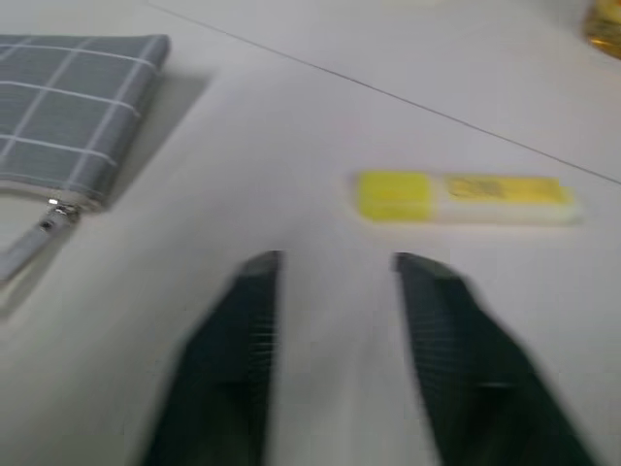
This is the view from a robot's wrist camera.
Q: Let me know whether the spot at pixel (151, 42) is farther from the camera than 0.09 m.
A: Yes
